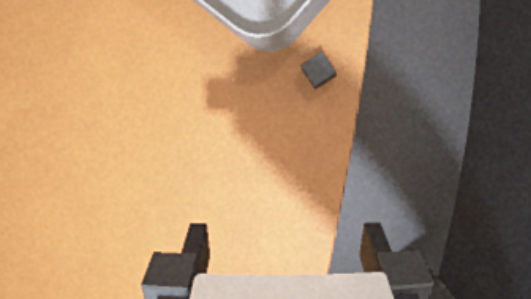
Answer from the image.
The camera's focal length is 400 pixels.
Q1. For alignment with the block located at (318, 70), what lateral step should the arm take? I need it in centimetres. Tell me briefly.
A1. It comes to 3.7 cm to the right.

Q2. In which lateral direction, left or right, does the point at (127, 146) sit relative to the gripper? Tell me briefly.
A2. Pretty sure it's left.

Q3. Project the fingertip-to-block located at (318, 70) vector onto the approach axis: how long is it? I need it in centimetres. Tell me briefly.
A3. 21.9 cm more.

Q4. in gripper frame, up/down to the block located at (318, 70)? I need it in centimetres. Tell me briefly.
A4. Target offset 3.3 cm up.

